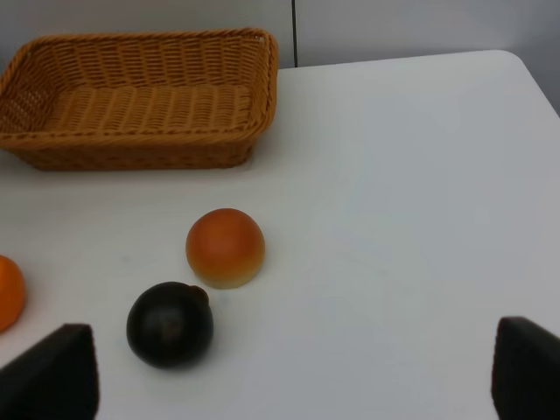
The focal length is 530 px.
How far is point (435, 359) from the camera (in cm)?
40.2
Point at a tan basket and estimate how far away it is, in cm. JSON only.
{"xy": [164, 100], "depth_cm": 64.9}
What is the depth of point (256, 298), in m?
0.443
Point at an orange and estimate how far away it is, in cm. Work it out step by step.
Location: (12, 283)
Edge pixels: (13, 262), (13, 324)
Size in pixels = 324 − 262 = 62 px
Actual size ≈ 4.9 cm
Depth = focal length × actual size / size in pixels = 530 × 4.9 / 62 = 41.9 cm
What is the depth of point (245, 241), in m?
0.434
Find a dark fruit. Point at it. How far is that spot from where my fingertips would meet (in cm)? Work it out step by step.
Where the fingertips would meet: pixel (293, 343), depth ≈ 12.0 cm
Dark fruit: pixel (170, 324), depth ≈ 37.0 cm
Ahead = object depth − fingertip depth = 37.0 − 12.0 = 25.0 cm
Right of the fingertips ≈ -8.0 cm
Down from the fingertips ≈ 4.9 cm
Straight-line distance = √(ahead² + right² + down²) = √(25.0² + (-8.0)² + 4.9²) = 26.7 cm
